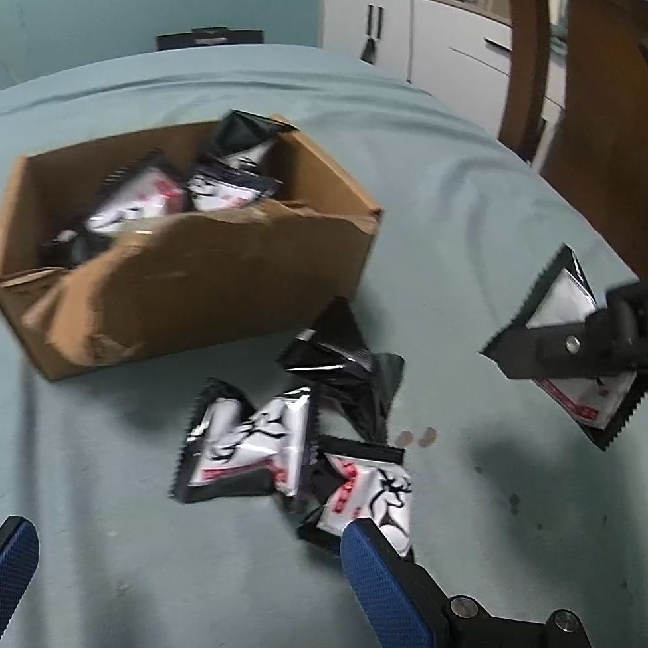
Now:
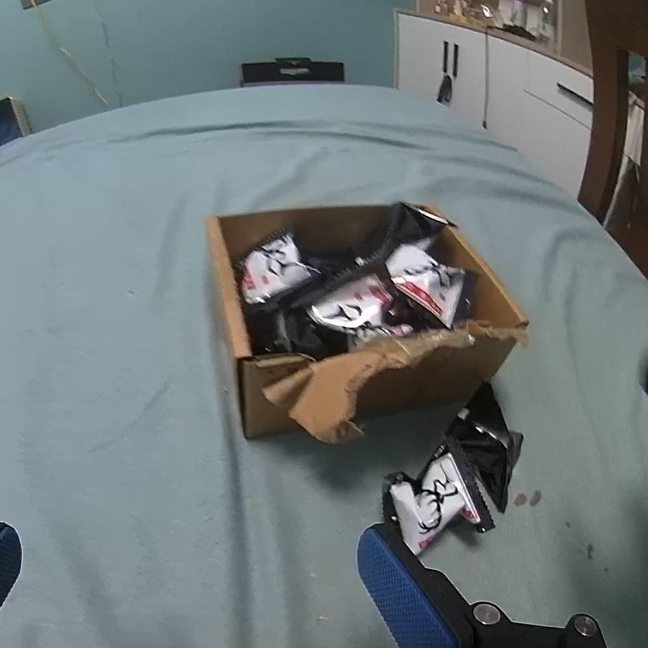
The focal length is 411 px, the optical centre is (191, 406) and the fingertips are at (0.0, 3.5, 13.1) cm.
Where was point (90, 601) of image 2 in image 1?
out of view
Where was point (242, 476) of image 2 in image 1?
[37, 422]
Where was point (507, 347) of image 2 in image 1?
[359, 247]
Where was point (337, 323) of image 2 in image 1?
[112, 229]
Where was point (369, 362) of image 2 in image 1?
[112, 257]
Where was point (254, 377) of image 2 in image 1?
[11, 303]
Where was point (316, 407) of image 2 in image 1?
[70, 324]
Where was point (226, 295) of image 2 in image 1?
out of view
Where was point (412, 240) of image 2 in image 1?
[244, 148]
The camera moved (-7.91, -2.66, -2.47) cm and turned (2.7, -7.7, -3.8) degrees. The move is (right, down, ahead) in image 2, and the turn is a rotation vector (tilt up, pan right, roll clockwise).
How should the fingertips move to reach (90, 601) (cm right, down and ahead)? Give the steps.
Same point in image 1: out of view, so can't triangulate
Depth by eye ≈ 20.0 cm
Right of the camera ≈ -5.4 cm
Down from the camera ≈ 10.5 cm
From the fingertips = (right, down, depth) − fingertips = (-5.4, 10.5, 20.0) − (0.0, 3.5, 13.1) = (-5.4, 7.0, 6.9) cm
Between the fingers? no
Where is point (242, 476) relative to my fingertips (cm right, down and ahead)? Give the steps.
Same point in image 1: (37, 422)
Lens distortion: small
With the camera's turn undone = (37, 422) rotated by (-2.7, 7.7, 3.8) degrees = (96, 432)
Disparity in x = 96 − 242 = -146 px
Pixels from centre = 96 − 191 = -95 px
Depth = (focal length × move right − pixels from centre × move ahead) ÷ disparity = (411 × (-7.91) − (-95) × (-2.47)) ÷ (-146) = (-3251.01 − 234.65) ÷ (-146) = -3485.66 ÷ (-146) = 23.9 cm
Right of the camera = (x − centre x) × depth ÷ focal length = (242 − 191) × 23.9 ÷ 411 = 3.0 cm
Down from the camera = (y − centre y) × depth ÷ focal length = (476 − 406) × 23.9 ÷ 411 = 4.1 cm
From the fingertips = (right, down, depth) − fingertips = (3.0, 4.1, 23.9) − (0.0, 3.5, 13.1) = (3.0, 0.6, 10.8) cm
Between the fingers? no
